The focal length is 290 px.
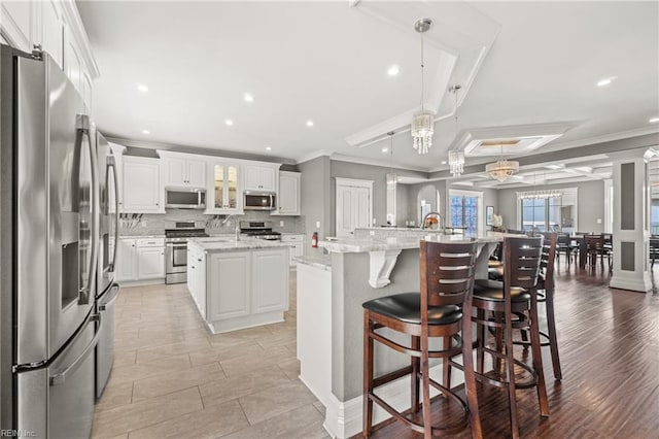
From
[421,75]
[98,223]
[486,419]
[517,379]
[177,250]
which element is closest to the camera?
[98,223]

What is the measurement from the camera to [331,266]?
1.79 meters

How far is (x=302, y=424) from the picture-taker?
1.74m

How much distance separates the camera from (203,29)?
2.37m

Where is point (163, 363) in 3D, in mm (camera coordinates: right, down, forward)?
(-1408, 1216, 2477)

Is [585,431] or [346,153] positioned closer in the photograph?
[585,431]

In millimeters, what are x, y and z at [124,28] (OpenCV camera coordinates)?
(-1647, -1532, 2346)

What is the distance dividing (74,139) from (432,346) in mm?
2406

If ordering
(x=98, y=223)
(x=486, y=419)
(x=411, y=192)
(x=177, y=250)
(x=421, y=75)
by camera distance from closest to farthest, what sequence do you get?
1. (x=98, y=223)
2. (x=486, y=419)
3. (x=421, y=75)
4. (x=177, y=250)
5. (x=411, y=192)

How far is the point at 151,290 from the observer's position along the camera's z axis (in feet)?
16.5

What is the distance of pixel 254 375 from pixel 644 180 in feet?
22.6

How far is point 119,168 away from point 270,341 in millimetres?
4449

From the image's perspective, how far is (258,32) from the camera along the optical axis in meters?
2.40

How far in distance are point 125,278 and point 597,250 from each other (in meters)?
10.2

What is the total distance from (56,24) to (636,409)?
14.2ft

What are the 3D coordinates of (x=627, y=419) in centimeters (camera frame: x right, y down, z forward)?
(183, 123, 179)

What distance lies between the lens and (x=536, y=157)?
641 centimetres

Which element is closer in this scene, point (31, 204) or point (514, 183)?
point (31, 204)

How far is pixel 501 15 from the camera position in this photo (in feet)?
7.16

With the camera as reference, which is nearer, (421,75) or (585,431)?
(585,431)

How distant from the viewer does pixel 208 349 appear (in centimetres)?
275

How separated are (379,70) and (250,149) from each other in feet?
13.5

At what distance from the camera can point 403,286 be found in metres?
1.96
